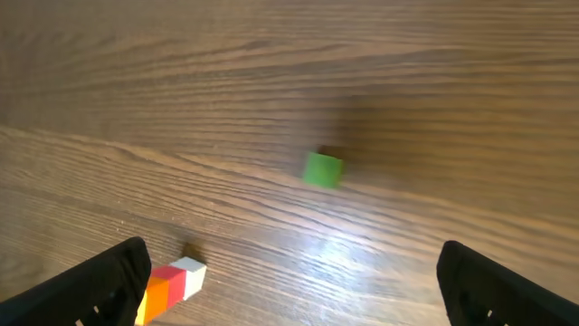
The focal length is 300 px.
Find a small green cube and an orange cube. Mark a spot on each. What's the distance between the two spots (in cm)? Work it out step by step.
Small green cube: pixel (323, 169), depth ≈ 24.5 cm
Orange cube: pixel (157, 292), depth ≈ 23.3 cm
Gap in the image plane ≈ 16.4 cm
Depth gap = 24.5 − 23.3 = 1.2 cm
Distance = √(gap in the image plane² + depth gap²) = √(16.4² + 1.2²) = 16.4 cm
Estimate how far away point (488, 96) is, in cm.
23.6
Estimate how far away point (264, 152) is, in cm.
28.4
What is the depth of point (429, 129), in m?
0.247
